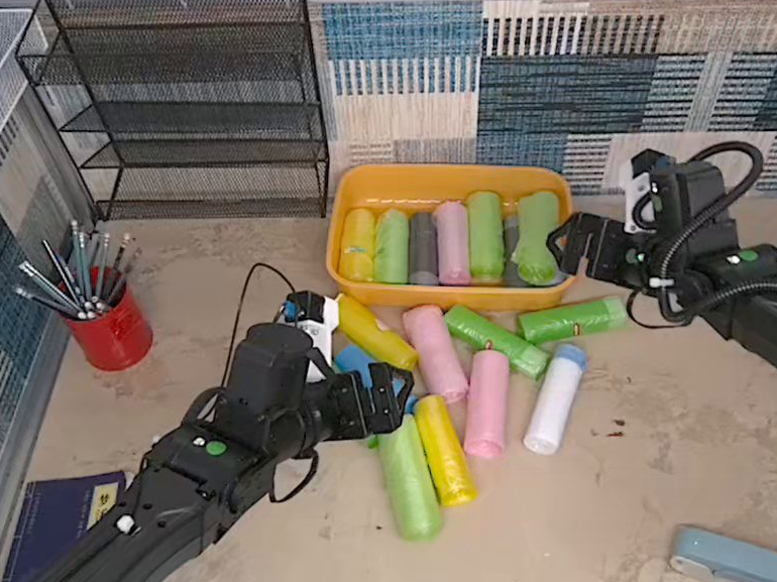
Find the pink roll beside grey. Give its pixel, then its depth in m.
(452, 215), 1.162 m
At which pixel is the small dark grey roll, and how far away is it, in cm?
(423, 227), 114.4 cm
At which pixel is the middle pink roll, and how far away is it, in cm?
(488, 370), 99.4 cm
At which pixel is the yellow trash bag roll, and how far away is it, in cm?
(358, 237), 113.0 cm
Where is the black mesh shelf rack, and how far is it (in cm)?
(170, 102), 111.4 cm
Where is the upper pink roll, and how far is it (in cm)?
(444, 374), 99.7 cm
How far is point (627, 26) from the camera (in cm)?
103.9
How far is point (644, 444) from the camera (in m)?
0.963
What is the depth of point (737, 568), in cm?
82.3
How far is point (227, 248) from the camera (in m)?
1.178
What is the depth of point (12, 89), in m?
0.876
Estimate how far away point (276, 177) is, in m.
1.219
